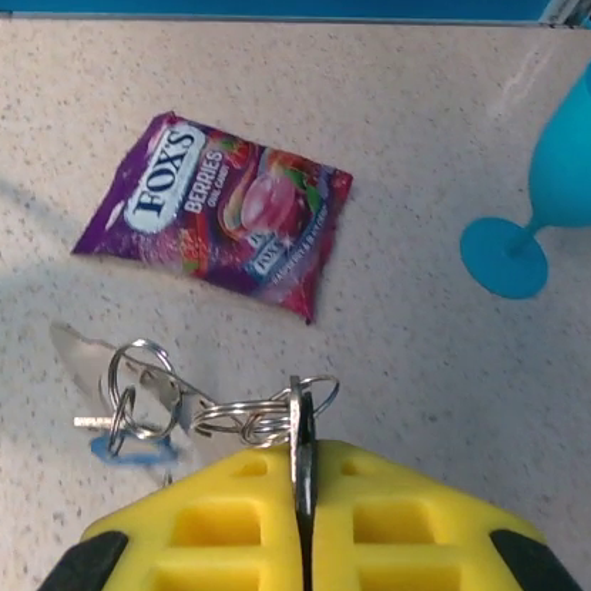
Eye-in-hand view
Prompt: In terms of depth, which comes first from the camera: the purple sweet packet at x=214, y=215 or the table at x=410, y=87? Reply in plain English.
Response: Out of the purple sweet packet at x=214, y=215 and the table at x=410, y=87, closest to the camera is the purple sweet packet.

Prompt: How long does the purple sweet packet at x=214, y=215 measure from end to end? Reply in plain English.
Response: Physically, the purple sweet packet at x=214, y=215 is about 164 mm in length.

